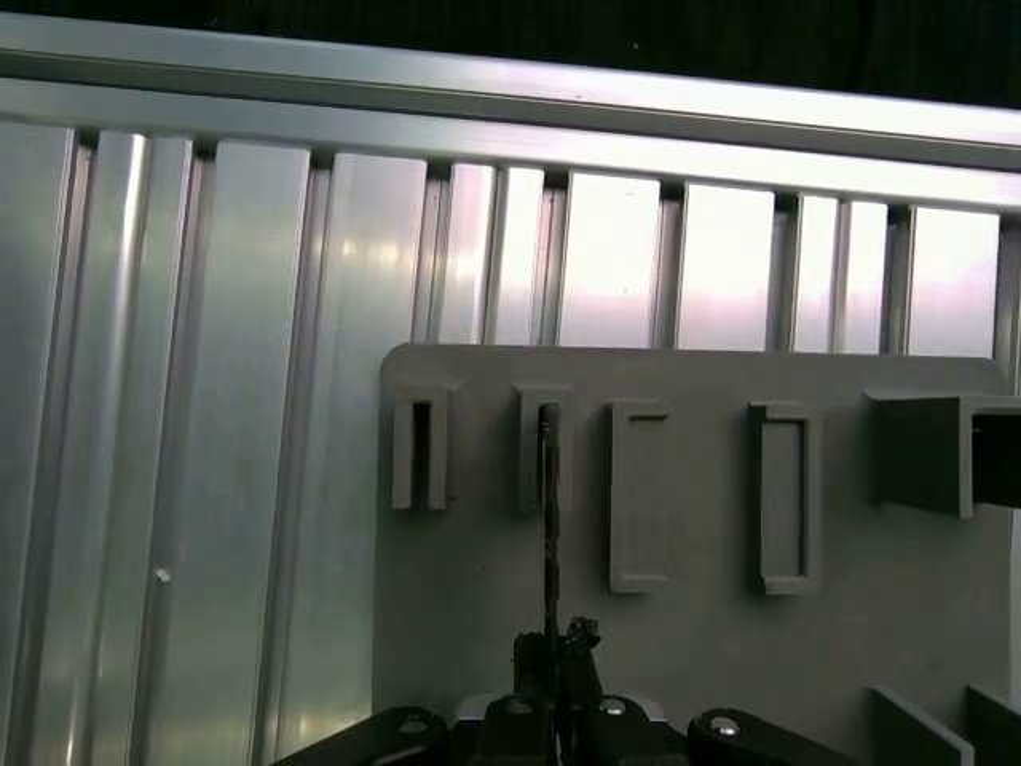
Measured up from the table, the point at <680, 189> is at 0.0 inches.
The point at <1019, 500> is 1.0 inches above the table.
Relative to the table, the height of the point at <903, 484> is 0.9 inches.
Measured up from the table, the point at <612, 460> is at 0.6 inches.
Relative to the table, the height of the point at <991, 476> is 0.7 inches.
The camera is 8.2 inches above the table.
